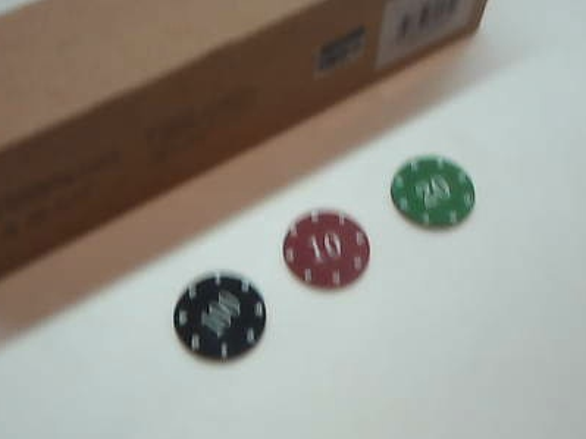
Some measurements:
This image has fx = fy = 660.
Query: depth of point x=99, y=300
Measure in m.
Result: ~0.277 m
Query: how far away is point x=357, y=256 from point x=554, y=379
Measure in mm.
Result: ~93 mm
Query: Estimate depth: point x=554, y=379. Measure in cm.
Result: ~26.6 cm
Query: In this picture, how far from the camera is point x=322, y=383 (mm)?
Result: ~261 mm
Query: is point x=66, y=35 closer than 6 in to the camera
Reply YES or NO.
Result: NO
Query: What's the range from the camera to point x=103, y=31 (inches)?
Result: ~10.5 in
